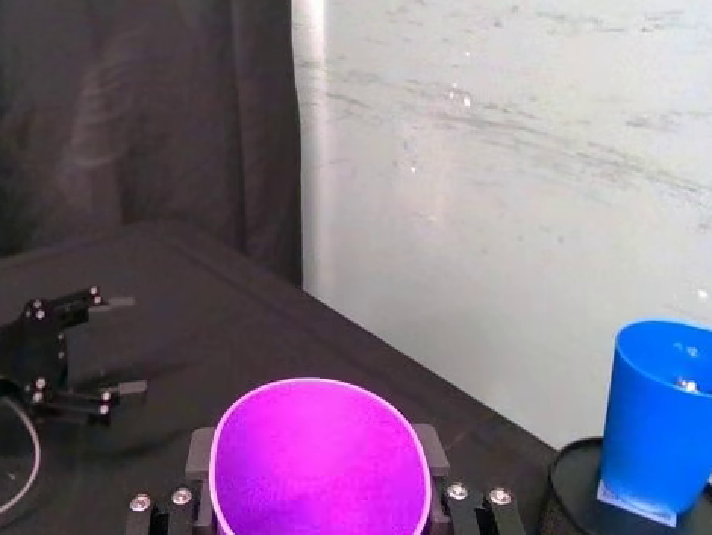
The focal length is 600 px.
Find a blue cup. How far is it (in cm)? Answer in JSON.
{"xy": [676, 412], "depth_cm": 26.4}
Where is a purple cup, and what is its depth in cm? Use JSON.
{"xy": [320, 470], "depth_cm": 16.8}
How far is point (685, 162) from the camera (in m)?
0.570
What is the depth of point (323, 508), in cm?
16.9
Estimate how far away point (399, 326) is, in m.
1.007
